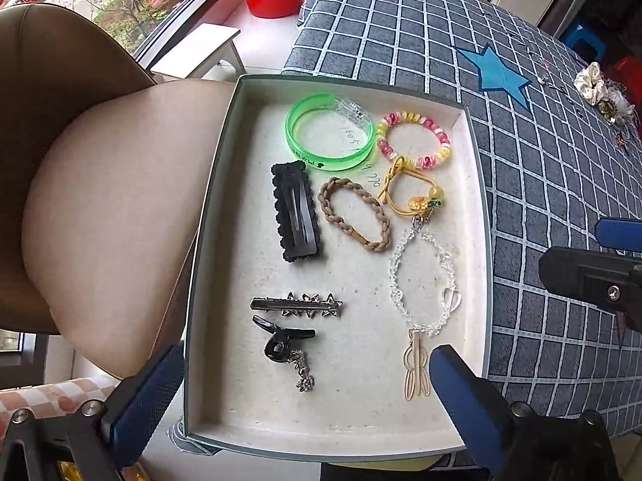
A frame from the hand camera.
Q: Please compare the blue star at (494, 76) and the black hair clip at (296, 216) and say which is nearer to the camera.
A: black hair clip
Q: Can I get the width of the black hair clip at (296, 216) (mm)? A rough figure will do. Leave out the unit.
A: 22
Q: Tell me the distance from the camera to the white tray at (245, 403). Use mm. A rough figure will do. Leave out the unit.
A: 155
